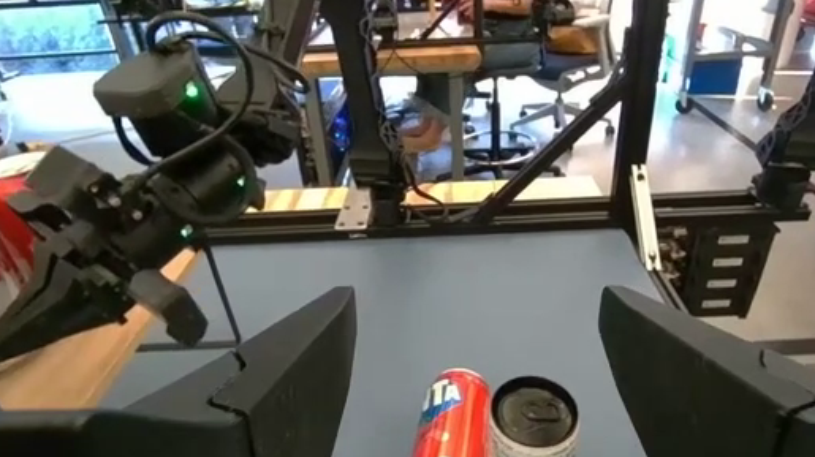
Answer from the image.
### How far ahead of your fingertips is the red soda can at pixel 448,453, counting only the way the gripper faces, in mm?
About 205 millimeters along the axis.

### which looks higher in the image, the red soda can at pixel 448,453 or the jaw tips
In the image, the jaw tips appear higher than the red soda can at pixel 448,453.

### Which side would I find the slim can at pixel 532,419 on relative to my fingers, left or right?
Confirmed: right.

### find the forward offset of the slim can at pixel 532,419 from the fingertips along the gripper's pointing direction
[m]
Looks like 0.152 meters.

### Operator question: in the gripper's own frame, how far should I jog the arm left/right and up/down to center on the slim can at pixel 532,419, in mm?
It's 51 millimeters right and 163 millimeters down in the gripper's frame.

